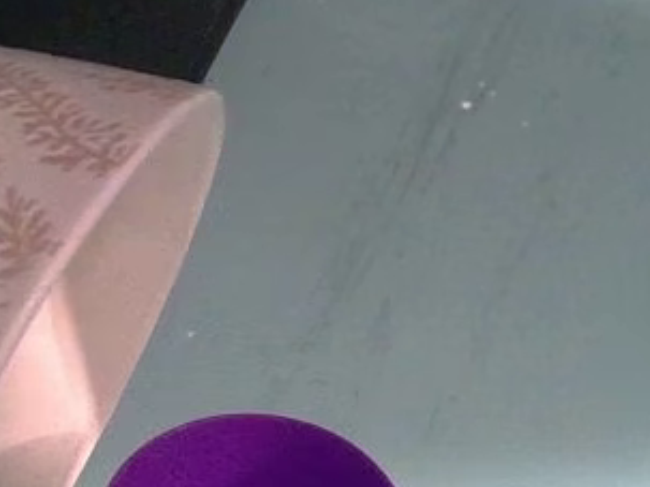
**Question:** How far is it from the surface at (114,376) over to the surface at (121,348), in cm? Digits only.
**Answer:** 0.8

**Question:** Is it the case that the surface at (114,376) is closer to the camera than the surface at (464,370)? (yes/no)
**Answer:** yes

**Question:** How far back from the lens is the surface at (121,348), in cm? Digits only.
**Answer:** 21.7

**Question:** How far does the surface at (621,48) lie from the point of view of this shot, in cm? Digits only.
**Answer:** 88.7

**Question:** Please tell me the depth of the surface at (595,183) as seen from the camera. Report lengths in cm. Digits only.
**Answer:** 85.7

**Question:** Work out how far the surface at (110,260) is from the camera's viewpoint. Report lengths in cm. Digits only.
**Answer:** 20.7

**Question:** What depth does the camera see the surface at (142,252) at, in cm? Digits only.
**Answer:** 20.7

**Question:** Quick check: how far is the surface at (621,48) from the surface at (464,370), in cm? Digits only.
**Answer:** 35.8

